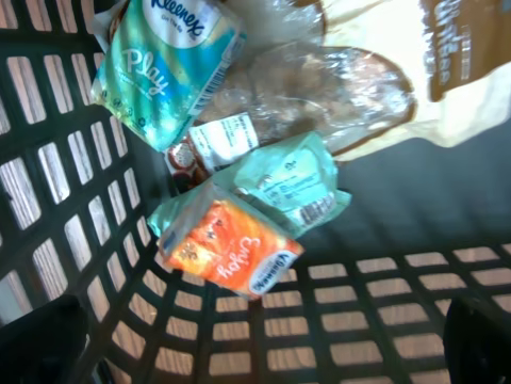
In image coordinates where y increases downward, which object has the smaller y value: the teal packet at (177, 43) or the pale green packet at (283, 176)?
The teal packet.

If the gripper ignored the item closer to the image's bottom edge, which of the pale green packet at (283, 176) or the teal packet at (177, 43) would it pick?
The teal packet.

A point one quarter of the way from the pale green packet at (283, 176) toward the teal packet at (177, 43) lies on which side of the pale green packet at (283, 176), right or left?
Left.

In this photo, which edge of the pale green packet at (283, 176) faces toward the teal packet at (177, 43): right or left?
Left.

